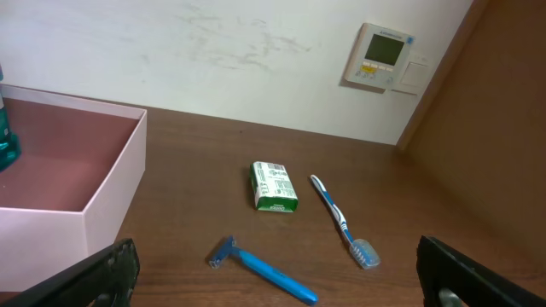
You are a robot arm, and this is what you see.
Query: For someone standing behind the camera and facing the same way, is the mouthwash bottle at (14,150) to their left or right of the blue handle at (304,294)?
Result: left
Query: If this image were displayed mirrored, would the mouthwash bottle at (14,150) show up on the left or right half?
Result: right
